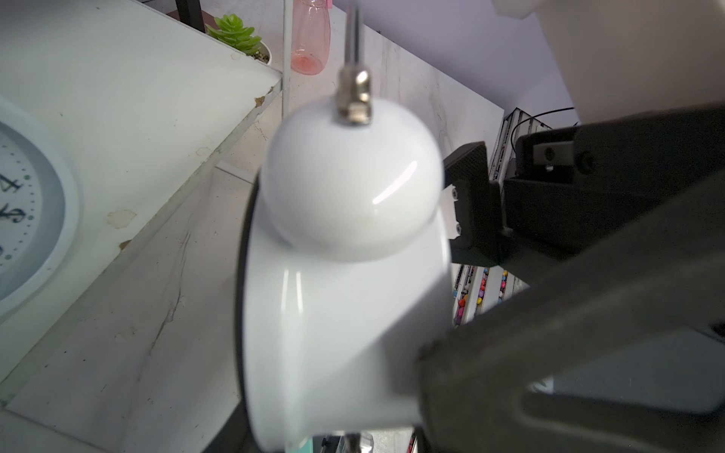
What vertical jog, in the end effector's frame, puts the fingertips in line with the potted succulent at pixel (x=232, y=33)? Up by 5.7in
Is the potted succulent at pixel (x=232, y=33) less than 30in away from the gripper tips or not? Yes
